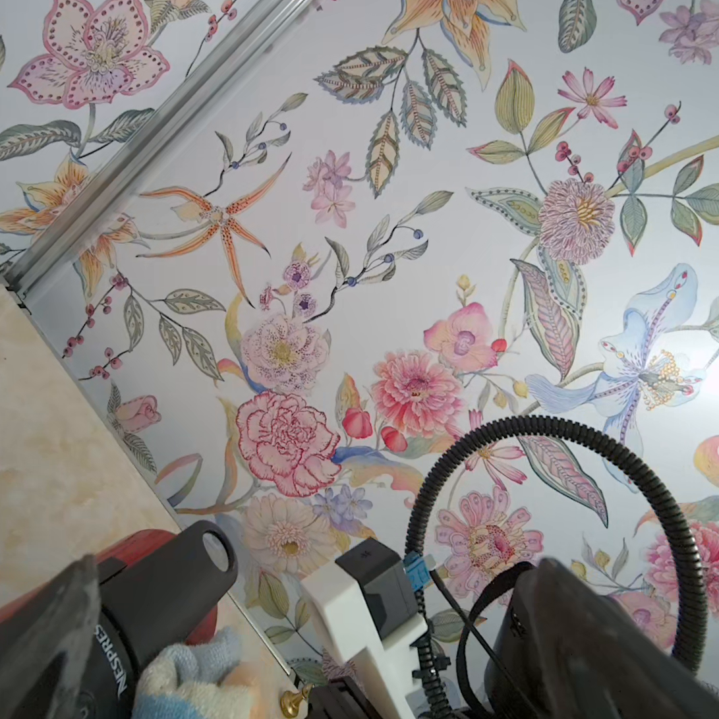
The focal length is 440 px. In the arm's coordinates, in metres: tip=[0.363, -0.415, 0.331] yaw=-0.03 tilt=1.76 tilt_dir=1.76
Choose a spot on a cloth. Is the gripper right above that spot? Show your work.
Cloth: at (198, 700)
Spot straight below the gripper: below the image
Gap right in the image ≈ 0.045 m
Gap up in the image ≈ 0.067 m
Image right, in the arm's axes = (cos(yaw), sin(yaw)) = (cos(-0.03), sin(-0.03)) = (1.000, -0.030)
Image up, in the arm's axes = (-sin(yaw), cos(yaw)) = (0.030, 1.000)
Move = gap right × image right + gap up × image up = 0.045 × (1.000, -0.030) + 0.067 × (0.030, 1.000) = (0.047, 0.066) m
Goal = tip + move = (0.363, -0.415) + (0.047, 0.066) = (0.410, -0.349) m
Length of the move = √(0.047² + 0.066²) = 0.081 m
Lined up (within 0.02 m)? 0.081 ≥ 0.02, so no
